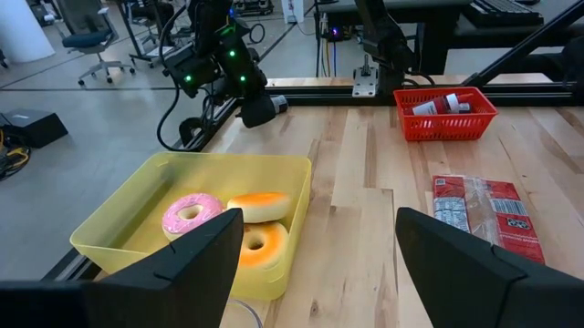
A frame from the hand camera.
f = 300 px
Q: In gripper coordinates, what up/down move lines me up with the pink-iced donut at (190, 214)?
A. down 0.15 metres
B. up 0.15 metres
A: A
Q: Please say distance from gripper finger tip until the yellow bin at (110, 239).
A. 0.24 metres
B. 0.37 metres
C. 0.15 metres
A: B
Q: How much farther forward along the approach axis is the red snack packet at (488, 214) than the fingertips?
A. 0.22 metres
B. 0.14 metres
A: A
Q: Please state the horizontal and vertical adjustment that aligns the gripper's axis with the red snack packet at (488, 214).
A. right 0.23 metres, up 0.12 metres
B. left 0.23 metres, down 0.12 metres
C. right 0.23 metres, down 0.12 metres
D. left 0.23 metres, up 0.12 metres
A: C
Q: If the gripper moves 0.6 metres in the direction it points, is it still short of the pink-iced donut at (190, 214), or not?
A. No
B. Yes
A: A
